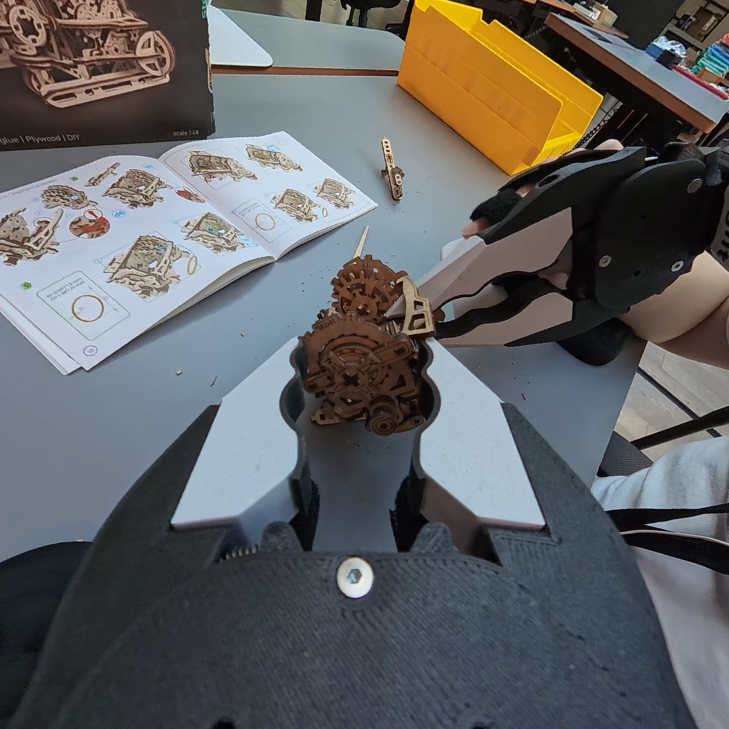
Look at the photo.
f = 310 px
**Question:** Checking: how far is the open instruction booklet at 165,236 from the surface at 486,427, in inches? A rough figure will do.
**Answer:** 9 inches

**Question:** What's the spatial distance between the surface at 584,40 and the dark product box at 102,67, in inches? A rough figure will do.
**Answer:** 68 inches

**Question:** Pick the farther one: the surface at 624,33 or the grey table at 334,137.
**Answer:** The surface at 624,33

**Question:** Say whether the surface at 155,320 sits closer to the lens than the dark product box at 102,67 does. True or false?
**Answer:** True

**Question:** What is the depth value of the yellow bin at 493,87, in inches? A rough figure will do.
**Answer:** 17 inches

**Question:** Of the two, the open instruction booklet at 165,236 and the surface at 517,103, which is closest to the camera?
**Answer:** The open instruction booklet at 165,236

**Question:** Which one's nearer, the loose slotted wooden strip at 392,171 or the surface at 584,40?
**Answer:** The loose slotted wooden strip at 392,171

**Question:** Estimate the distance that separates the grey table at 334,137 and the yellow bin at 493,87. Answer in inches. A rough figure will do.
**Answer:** 10 inches

